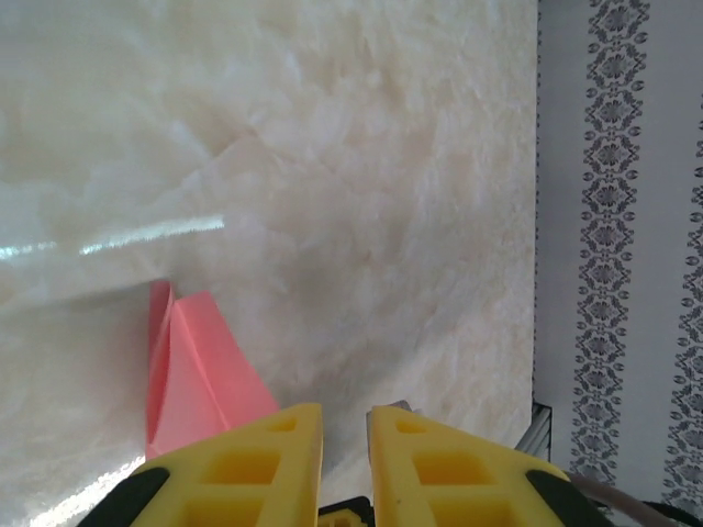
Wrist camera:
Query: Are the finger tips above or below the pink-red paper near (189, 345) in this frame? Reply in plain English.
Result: In the frame, the finger tips are below the pink-red paper near (189, 345).
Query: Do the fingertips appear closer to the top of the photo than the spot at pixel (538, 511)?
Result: Yes.
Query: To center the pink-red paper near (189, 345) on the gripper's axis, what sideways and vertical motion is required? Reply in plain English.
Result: The in-plane displacement from the gripper axis to the pink-red paper near (189, 345) amounts to 7.9 cm left and 5.7 cm down.
